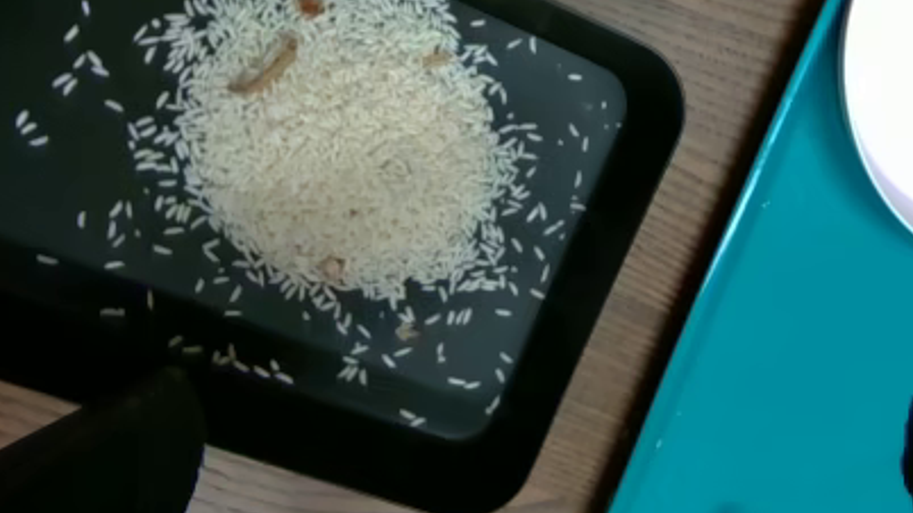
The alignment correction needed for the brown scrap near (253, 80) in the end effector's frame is 11.0 cm to the left and 2.3 cm down.
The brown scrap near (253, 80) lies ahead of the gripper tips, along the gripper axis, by 18.1 cm.
